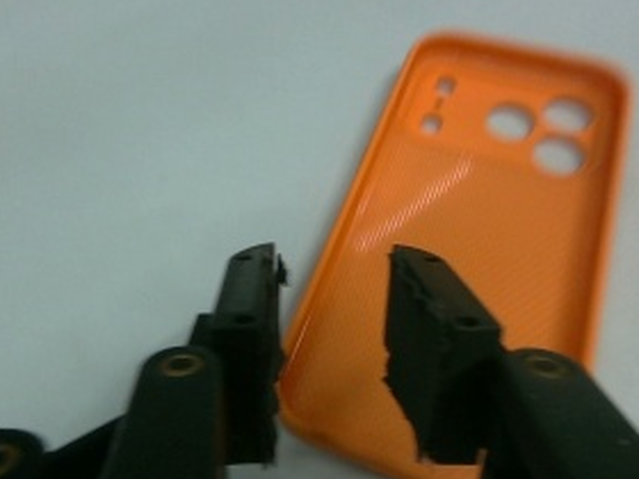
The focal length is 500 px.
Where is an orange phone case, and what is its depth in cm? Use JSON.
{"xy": [484, 185], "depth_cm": 16.1}
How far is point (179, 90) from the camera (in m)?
0.196
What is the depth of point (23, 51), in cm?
21.5
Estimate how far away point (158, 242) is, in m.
0.161
